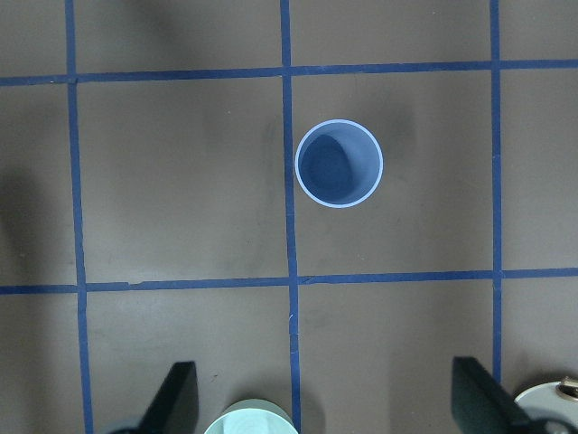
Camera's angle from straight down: 4 degrees
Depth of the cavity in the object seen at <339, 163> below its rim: 10 centimeters
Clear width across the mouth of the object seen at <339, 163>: 7 centimeters
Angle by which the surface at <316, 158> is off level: 7 degrees
